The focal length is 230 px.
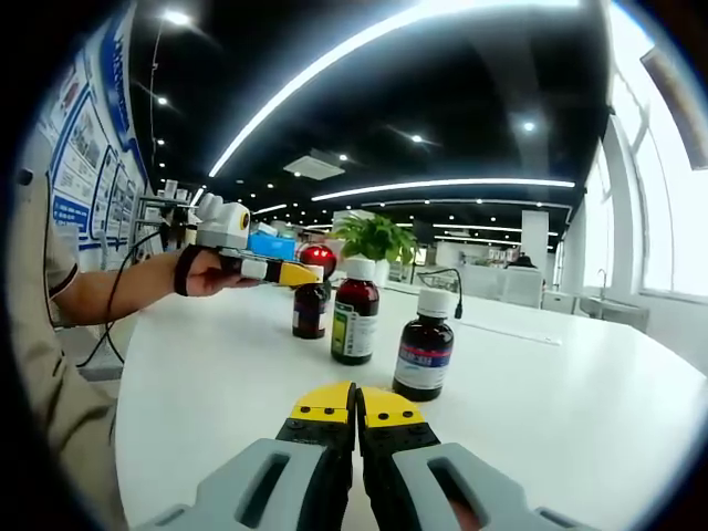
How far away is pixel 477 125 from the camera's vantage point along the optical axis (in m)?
2.356

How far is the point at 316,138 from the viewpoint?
329.3 centimetres

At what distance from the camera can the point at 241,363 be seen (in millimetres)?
210

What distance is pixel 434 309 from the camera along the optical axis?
0.609 ft

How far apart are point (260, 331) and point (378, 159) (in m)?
4.027

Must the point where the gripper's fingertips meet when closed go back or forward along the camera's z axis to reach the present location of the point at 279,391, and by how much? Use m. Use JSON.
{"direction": "forward", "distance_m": 0.049}

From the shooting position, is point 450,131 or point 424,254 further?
point 424,254

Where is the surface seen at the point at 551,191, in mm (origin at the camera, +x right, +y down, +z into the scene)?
(3675, -1569, 3256)

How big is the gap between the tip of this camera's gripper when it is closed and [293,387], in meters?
0.107

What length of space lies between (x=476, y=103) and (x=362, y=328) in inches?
117.45

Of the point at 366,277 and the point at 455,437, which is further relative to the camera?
the point at 366,277

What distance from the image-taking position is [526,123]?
194.9 cm

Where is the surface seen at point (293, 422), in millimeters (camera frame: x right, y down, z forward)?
(-25, 54, 69)

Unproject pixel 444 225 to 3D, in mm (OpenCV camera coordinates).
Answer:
(1853, -1079, 5069)

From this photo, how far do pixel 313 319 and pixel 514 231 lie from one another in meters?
5.585

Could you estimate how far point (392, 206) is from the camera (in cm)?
519.3

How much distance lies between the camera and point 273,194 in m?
5.426

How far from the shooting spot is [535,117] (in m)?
1.770

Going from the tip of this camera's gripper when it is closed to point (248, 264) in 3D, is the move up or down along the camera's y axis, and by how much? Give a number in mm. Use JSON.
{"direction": "up", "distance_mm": 64}

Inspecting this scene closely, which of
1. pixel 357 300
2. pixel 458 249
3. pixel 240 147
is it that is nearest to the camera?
pixel 357 300

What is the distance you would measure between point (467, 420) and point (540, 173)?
4319mm

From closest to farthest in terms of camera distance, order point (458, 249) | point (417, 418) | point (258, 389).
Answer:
point (417, 418) < point (258, 389) < point (458, 249)

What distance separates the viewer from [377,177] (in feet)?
14.353

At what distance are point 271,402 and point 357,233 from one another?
0.856 m

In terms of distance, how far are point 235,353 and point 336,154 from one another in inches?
162.28

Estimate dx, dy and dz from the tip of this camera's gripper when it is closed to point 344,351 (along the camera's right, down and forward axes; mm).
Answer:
(-32, 31, 117)

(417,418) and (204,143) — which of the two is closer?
(417,418)
